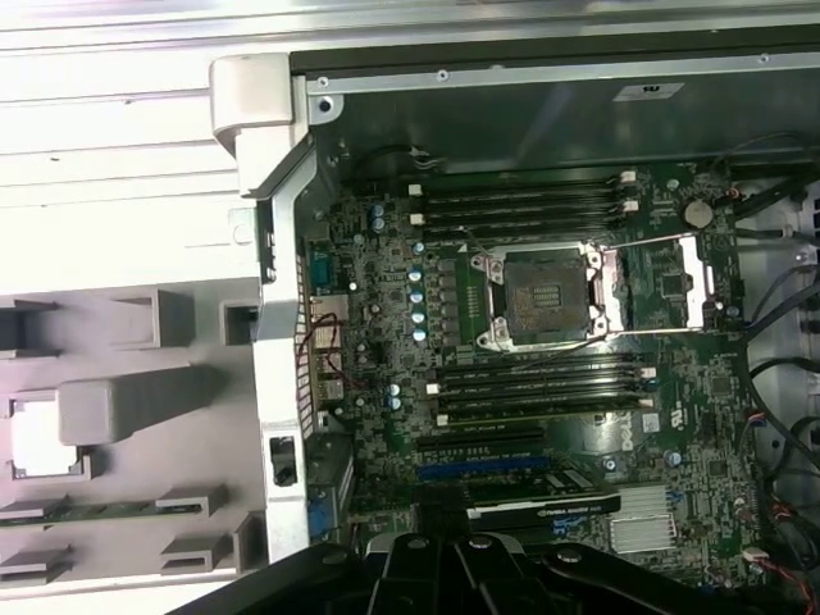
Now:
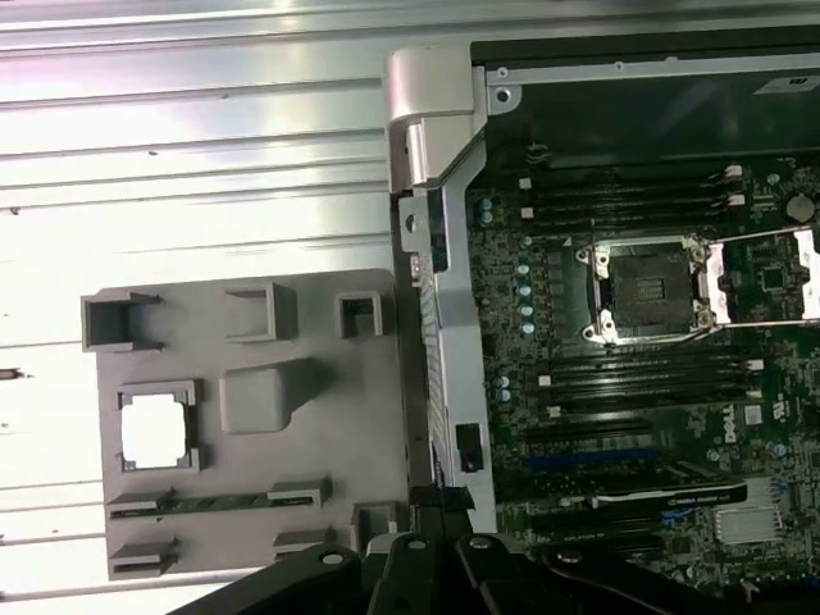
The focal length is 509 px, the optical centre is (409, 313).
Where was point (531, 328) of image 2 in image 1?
[421, 335]
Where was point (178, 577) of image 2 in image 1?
[73, 585]
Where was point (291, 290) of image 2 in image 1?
[186, 296]
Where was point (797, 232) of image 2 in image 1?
[681, 238]
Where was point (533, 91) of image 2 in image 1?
[358, 100]
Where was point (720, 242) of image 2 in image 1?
[615, 248]
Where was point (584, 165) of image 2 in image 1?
[481, 171]
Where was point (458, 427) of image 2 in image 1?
[272, 440]
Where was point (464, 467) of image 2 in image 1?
[278, 480]
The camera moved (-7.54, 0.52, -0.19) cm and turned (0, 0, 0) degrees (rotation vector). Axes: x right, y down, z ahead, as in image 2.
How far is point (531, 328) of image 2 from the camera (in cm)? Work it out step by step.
Match in image 1: (421, 335)
Lens distortion: small
With the camera's turn undone = (421, 335) rotated by (0, 0, 0) degrees = (421, 335)
Parallax in x = 421 - 531 = -110 px
Pixels from centre = 421 - 409 = 12 px
Depth = (focal length × move right - pixels from centre × move ahead) / parallax = (509 × (-7.54) - 12 × (-0.19)) / (-110) = (-3837.86 - (-2.28)) / (-110) = -3835.58 / (-110) = 34.9 cm
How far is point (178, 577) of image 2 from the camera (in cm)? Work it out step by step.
Match in image 1: (73, 585)
Lens distortion: small
With the camera's turn undone = (73, 585) rotated by (0, 0, 0) degrees = (73, 585)
Parallax in x = 73 - 178 = -105 px
Pixels from centre = 73 - 409 = -336 px
Depth = (focal length × move right - pixels from centre × move ahead) / parallax = (509 × (-7.54) - (-336) × (-0.19)) / (-105) = (-3837.86 - 63.84) / (-105) = -3901.7 / (-105) = 37.2 cm
